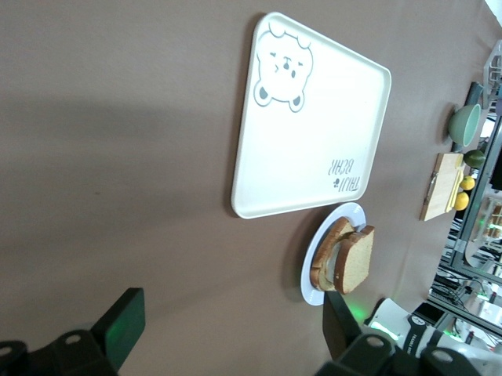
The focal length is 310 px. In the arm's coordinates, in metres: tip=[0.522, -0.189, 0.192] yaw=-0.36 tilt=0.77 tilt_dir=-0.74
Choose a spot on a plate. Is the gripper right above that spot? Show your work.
Plate: at (307, 276)
Spot straight below the gripper: (109, 205)
Error right in the image ≈ 0.300 m
Error up in the image ≈ -0.220 m
Image right, in the arm's axes = (cos(yaw), sin(yaw)) = (cos(-0.36), sin(-0.36)) = (0.936, -0.352)
Image up, in the arm's axes = (-sin(yaw), cos(yaw)) = (0.352, 0.936)
Move = error right * image right + error up * image up = 0.300 * (0.936, -0.352) + (-0.220) * (0.352, 0.936) = (0.203, -0.312) m
New position = tip + move = (0.522, -0.189) + (0.203, -0.312) = (0.725, -0.501) m
Distance to move = sqrt(0.203^2 + (-0.312)^2) = 0.372 m
Lined up (within 0.02 m)? 0.372 >= 0.02, so no
